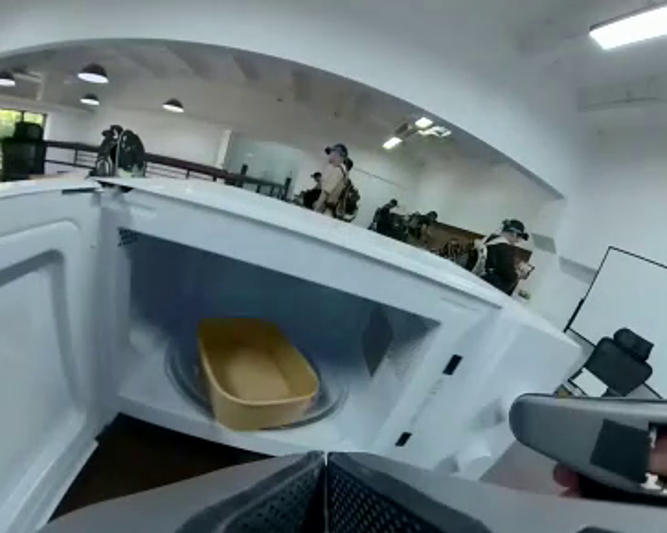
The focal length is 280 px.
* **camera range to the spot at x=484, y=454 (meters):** 0.22
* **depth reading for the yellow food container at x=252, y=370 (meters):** 0.33
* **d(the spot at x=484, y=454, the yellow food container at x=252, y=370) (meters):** 0.29
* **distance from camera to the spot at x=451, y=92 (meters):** 2.52
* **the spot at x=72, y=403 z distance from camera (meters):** 0.17
